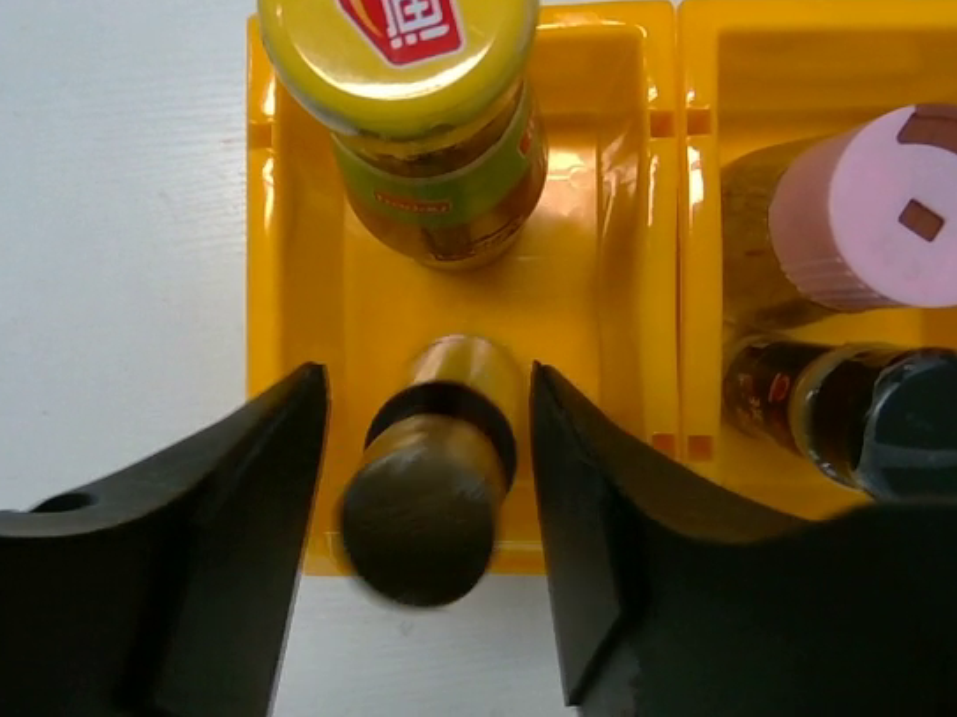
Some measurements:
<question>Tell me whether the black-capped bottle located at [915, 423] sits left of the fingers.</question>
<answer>no</answer>
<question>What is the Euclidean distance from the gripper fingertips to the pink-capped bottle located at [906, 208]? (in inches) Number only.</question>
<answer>4.4</answer>
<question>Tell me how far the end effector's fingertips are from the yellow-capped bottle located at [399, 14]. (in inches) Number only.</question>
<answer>3.4</answer>
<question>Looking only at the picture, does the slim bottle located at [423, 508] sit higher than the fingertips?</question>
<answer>no</answer>
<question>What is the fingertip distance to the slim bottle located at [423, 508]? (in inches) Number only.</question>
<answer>1.6</answer>
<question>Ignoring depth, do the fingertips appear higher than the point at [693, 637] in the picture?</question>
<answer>yes</answer>
